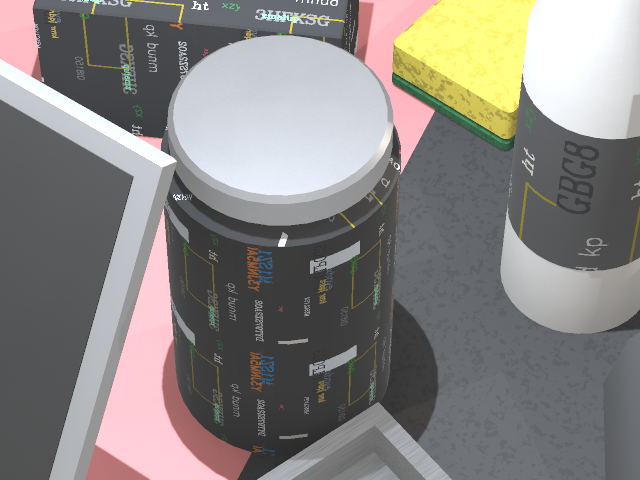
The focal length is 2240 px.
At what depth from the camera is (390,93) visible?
0.954 m

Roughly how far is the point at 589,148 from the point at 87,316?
0.190 metres

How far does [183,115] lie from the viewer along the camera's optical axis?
74.3cm

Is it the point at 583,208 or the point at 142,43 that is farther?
the point at 142,43

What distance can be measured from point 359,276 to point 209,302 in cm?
5.3

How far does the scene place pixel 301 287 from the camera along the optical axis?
752 mm

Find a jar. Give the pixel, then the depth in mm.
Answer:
(281, 240), 734 mm

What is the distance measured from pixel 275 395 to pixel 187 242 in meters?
0.076

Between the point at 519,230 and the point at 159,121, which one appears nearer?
the point at 519,230

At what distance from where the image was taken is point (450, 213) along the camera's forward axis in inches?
35.92

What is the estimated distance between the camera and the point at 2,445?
766mm

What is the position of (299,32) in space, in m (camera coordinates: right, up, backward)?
(-0.008, 0.081, -0.877)

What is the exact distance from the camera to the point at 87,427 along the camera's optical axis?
0.744 m

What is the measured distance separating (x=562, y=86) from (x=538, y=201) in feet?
0.214

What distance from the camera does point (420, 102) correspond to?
951 mm

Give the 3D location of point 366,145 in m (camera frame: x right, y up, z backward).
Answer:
(0.015, 0.031, -0.735)

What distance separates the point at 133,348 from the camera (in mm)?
870

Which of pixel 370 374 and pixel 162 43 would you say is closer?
pixel 370 374
